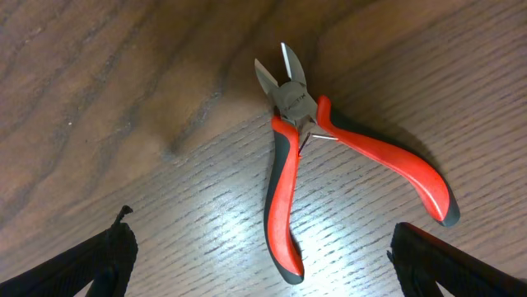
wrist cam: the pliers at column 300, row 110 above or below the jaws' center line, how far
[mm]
40mm up.
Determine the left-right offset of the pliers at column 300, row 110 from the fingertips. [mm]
16mm to the right.
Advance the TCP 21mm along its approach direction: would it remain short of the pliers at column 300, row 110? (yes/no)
Yes.
